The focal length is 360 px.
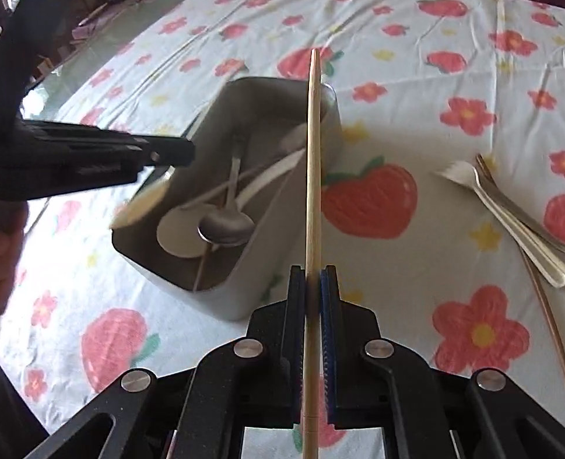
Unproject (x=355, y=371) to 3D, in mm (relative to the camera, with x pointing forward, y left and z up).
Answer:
(76, -16, -32)

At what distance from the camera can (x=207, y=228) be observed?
0.27 metres

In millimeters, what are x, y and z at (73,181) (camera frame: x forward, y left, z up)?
(138, 93, 19)

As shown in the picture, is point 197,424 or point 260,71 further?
point 260,71

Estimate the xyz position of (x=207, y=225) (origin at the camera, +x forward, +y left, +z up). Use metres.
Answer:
(0.270, 0.057, 0.002)

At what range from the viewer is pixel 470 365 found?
7.72 inches

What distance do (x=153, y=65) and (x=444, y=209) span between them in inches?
20.14

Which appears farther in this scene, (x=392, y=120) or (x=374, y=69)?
(x=374, y=69)

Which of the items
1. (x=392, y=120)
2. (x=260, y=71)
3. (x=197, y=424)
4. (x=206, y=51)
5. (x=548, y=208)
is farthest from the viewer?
(x=206, y=51)

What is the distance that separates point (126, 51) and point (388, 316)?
690mm

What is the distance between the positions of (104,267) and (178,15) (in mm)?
600

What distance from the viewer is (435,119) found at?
12.27 inches

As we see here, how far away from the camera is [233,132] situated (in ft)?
1.19

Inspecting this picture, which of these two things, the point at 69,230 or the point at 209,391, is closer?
the point at 209,391

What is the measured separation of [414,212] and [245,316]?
151 mm

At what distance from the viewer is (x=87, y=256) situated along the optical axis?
33.2 centimetres

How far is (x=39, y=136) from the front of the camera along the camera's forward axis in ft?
0.44

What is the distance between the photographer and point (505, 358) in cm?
19.0

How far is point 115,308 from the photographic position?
29.0 centimetres

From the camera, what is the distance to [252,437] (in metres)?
0.21

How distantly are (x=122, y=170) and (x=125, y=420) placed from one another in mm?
122

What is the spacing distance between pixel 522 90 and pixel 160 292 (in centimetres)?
41.3

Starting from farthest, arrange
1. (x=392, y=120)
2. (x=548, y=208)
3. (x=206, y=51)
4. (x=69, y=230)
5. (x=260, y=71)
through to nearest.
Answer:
(x=206, y=51) > (x=260, y=71) > (x=69, y=230) > (x=392, y=120) > (x=548, y=208)
